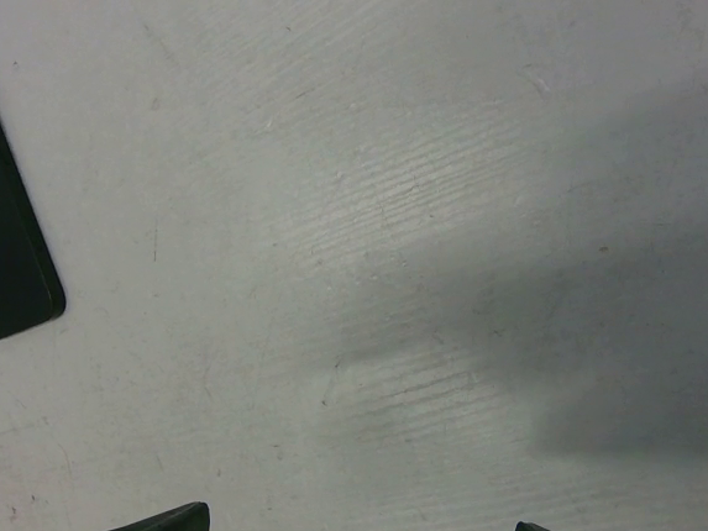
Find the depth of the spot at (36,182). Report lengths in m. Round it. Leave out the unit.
0.21
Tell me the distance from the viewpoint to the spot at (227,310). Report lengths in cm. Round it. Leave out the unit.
21
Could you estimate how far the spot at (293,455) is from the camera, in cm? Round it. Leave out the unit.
23
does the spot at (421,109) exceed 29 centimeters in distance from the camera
no
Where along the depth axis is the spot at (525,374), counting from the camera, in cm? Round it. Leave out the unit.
17
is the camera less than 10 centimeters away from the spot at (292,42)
no
